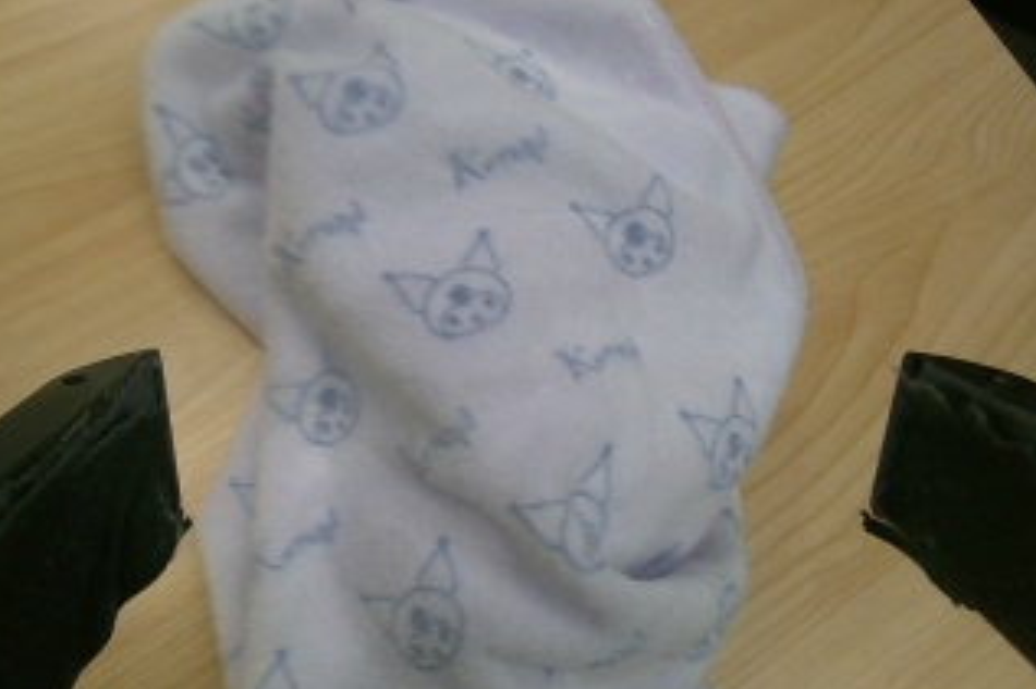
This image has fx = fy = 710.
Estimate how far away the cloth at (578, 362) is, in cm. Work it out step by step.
True size ≈ 14.1 cm
Edge pixels: (266, 362), (789, 362)
Size in the image = 789 - 266 = 523 px
Distance from the camera = focal length × true size / size in the image = 710 × 14.1 / 523 = 19.1 cm
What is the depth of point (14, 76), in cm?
22.3
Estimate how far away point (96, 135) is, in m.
0.224
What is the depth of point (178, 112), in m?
0.205
